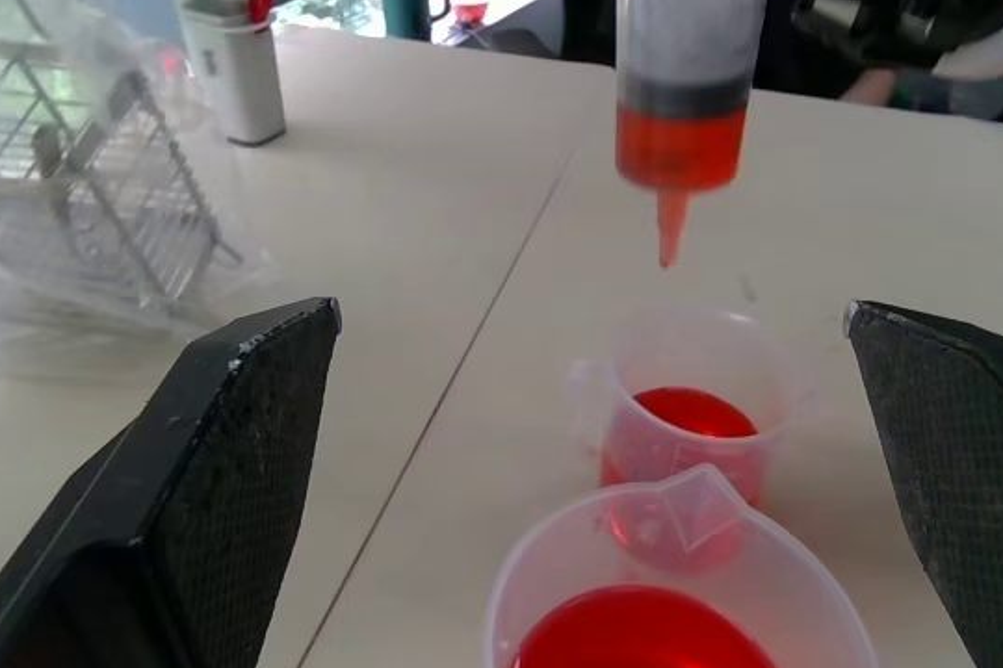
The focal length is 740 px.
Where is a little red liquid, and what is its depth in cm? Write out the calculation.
Position in the image: (623, 648)
Endpoints: (521, 649), (760, 649)
Apparent size = 760 - 521 = 239 px
Physical size ≈ 7.4 cm
Depth = focal length · physical size / apparent size = 740 · 7.4 / 239 = 22.9 cm
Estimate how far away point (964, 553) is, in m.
0.073
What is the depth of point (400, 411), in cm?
37.1
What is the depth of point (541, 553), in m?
0.214
